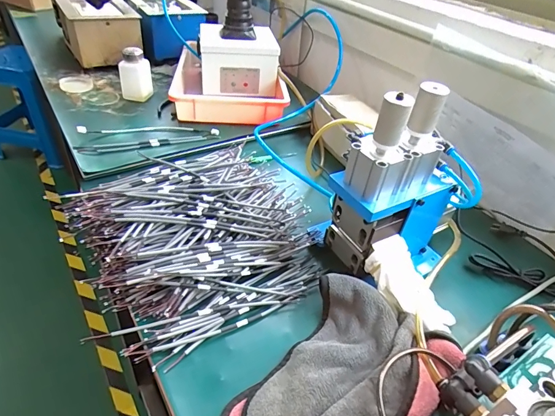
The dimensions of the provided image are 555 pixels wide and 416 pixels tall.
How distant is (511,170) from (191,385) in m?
0.611

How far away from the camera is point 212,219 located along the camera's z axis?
49.2 cm

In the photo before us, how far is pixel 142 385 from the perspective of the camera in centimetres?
101.0

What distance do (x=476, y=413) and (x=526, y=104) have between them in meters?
0.526

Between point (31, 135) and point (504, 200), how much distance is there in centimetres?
191.4

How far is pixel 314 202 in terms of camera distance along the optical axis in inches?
26.87

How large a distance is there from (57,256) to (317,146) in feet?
4.108

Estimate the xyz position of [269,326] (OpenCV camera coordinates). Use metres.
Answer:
(-0.010, 0.147, 0.455)

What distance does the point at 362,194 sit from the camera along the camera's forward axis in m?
0.425

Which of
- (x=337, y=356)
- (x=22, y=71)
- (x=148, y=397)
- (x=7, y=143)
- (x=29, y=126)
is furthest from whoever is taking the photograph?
(x=29, y=126)

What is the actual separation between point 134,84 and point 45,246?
105.6cm

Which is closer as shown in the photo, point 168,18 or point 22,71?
point 168,18

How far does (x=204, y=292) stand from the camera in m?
0.452

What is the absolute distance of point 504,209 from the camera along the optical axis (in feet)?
2.223

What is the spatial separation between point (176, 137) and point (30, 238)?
1.235 meters

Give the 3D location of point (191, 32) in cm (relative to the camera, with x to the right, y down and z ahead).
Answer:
(-23.8, -48.4, 100.7)

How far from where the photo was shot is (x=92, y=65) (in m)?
0.918

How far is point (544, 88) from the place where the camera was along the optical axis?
0.545m

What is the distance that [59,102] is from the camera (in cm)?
79.4

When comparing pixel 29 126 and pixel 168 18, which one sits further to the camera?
pixel 29 126

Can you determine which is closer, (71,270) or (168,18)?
(168,18)

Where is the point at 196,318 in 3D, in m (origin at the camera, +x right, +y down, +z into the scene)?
(-0.095, 0.130, 0.431)

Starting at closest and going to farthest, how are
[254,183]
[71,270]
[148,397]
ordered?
[254,183] < [148,397] < [71,270]
